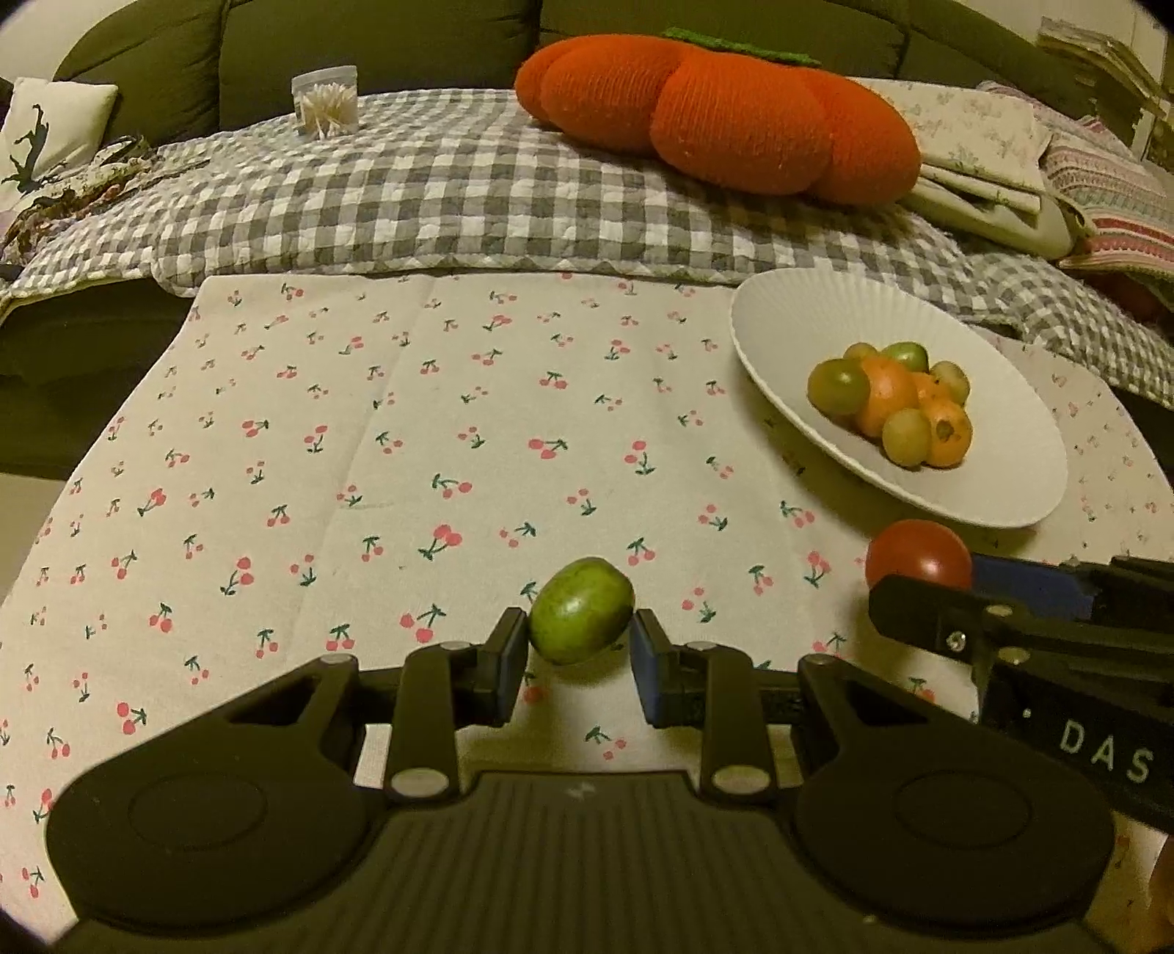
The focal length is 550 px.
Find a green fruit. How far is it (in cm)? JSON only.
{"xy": [585, 604], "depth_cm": 14.4}
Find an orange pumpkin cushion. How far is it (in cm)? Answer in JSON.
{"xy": [735, 120], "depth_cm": 28.3}
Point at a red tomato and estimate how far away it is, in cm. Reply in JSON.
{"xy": [910, 548], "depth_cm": 14.5}
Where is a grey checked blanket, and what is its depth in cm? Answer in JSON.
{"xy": [446, 177], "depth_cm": 32.9}
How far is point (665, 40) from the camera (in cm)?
32.4
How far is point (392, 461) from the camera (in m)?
0.23
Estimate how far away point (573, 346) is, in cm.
28.8
